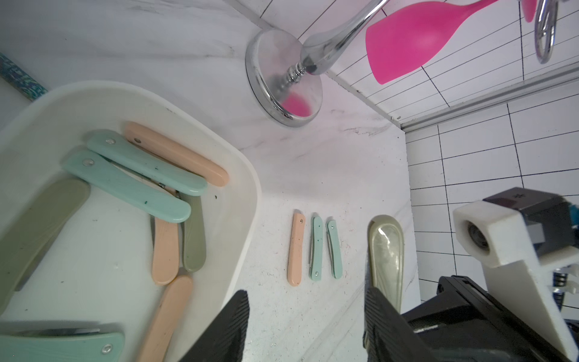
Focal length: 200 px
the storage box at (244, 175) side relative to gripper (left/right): left
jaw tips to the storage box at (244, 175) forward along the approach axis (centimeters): 13.2
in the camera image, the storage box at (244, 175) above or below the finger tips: above
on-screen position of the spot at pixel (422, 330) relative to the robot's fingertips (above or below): below
